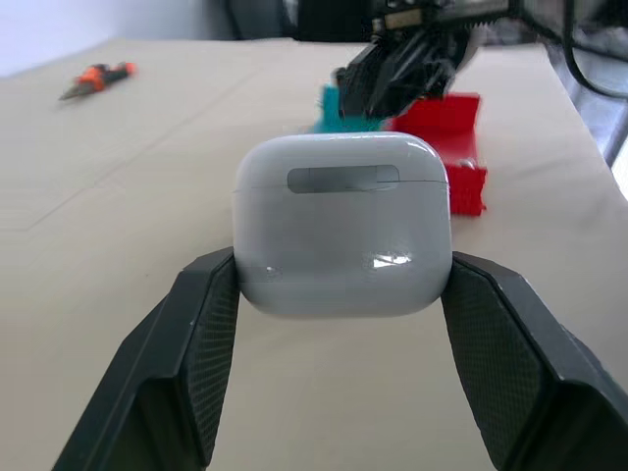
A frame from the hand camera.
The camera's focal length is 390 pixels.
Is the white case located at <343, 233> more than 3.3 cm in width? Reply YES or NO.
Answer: YES
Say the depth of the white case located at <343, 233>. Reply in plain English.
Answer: 9.0 cm or so.
